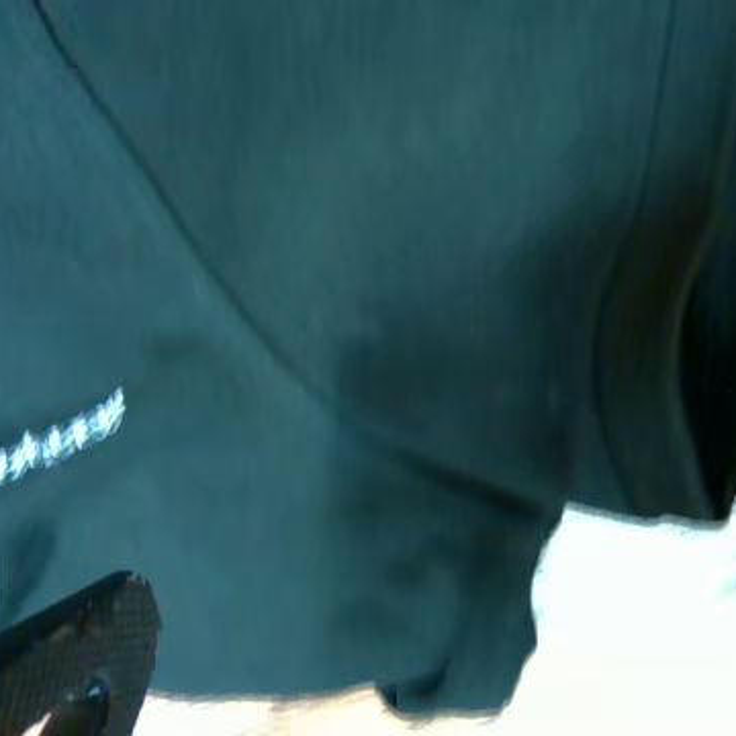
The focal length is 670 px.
Q1. The black fabric at (409, 232) is the target. How far do I shift sideways and vertically to align?
A1. Jog 1.2 centimeters left and 3.7 centimeters up.

Q2. would 20 centimeters of forward travel leave the gripper short of the black fabric at (409, 232)
Write 1 for yes and 0 for no.
A2. 0

